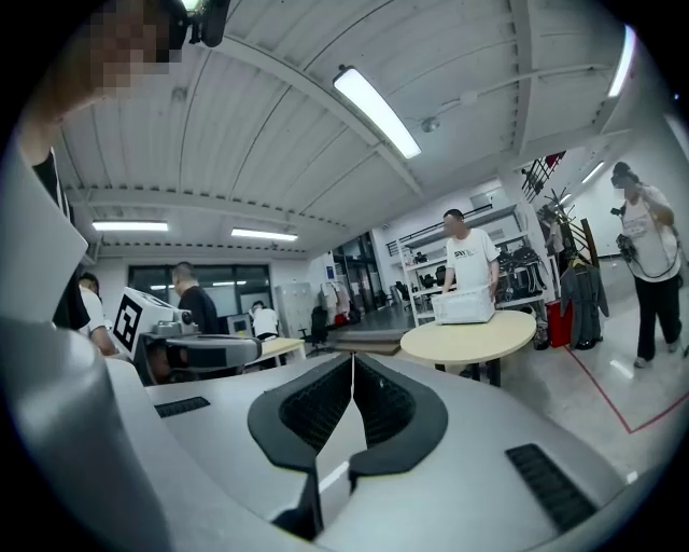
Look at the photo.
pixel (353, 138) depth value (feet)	5.0
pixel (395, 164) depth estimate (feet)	5.9
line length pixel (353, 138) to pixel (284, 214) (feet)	5.6
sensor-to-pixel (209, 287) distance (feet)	10.7
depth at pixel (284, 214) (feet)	8.6
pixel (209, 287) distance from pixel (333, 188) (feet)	12.2
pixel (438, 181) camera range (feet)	8.2
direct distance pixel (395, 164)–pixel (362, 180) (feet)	2.1
